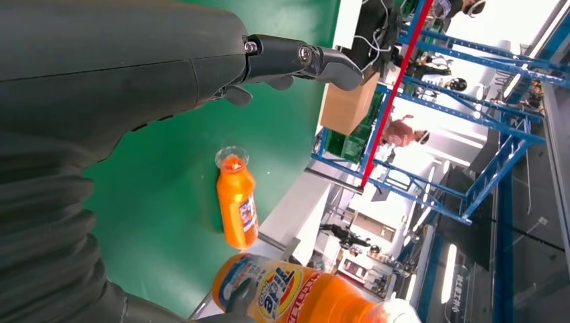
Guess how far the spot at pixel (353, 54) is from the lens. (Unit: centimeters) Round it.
89
